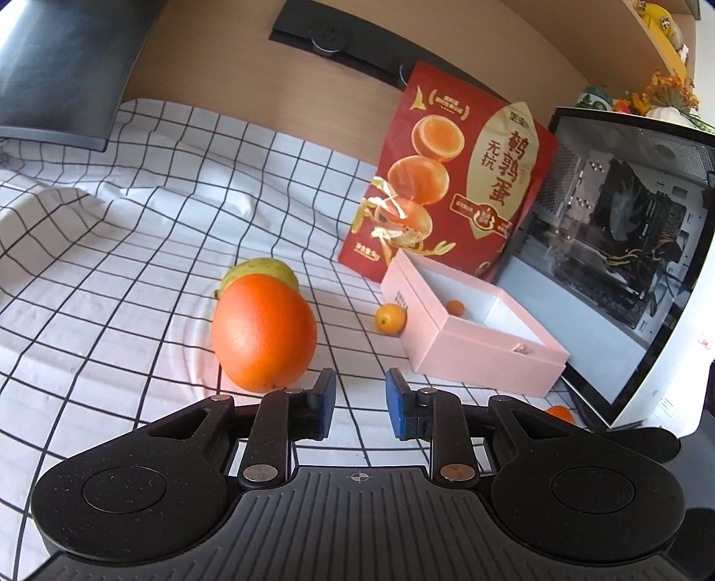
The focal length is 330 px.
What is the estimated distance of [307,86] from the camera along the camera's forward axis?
0.443 meters

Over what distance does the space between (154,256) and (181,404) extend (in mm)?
210

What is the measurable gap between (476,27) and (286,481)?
683mm

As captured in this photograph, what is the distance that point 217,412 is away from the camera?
0.265 feet

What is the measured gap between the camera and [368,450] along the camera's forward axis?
20.7 centimetres

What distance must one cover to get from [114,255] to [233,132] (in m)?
0.275

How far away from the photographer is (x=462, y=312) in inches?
19.26

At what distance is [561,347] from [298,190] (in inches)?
17.69

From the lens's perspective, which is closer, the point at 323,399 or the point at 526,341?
the point at 323,399

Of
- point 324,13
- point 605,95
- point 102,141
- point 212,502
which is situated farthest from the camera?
point 605,95

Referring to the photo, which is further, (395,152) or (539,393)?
(395,152)

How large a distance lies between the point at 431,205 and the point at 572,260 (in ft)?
0.884

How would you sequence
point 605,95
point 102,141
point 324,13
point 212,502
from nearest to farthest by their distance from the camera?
point 212,502 → point 102,141 → point 324,13 → point 605,95

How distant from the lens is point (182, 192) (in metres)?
0.394

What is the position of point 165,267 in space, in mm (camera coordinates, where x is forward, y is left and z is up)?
(305, 200, 29)

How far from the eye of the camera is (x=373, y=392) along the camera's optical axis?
269 mm

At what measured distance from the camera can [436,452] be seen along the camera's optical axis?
0.222 ft

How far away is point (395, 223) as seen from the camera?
484mm

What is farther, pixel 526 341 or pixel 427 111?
pixel 427 111

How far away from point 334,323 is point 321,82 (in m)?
0.376

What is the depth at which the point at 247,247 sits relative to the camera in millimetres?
438

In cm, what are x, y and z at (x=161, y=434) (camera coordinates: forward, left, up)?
(7.0, 5.1, -3.6)

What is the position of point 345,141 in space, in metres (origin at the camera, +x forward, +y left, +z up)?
(0.499, 0.021, 0.247)
